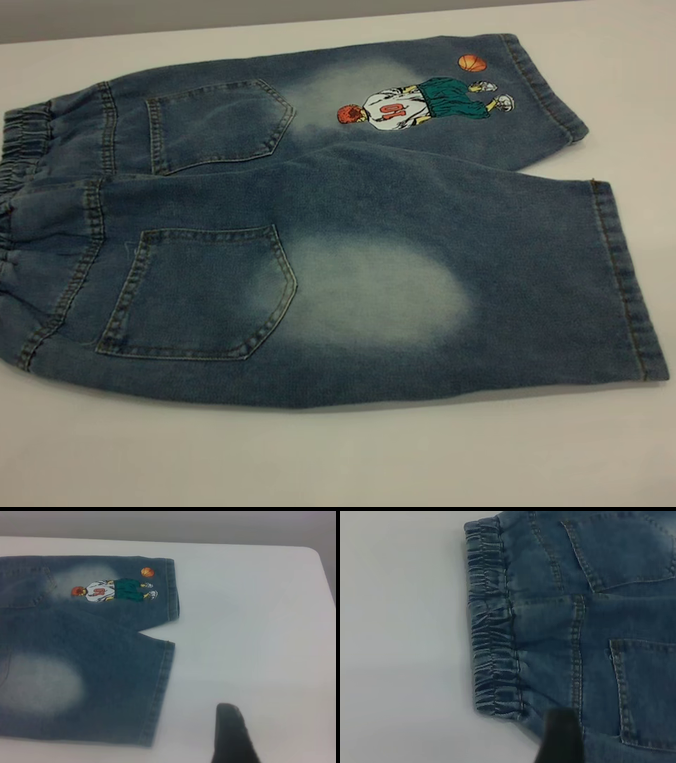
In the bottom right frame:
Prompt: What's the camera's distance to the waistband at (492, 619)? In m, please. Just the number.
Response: 0.498

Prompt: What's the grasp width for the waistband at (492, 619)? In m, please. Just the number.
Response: 0.042

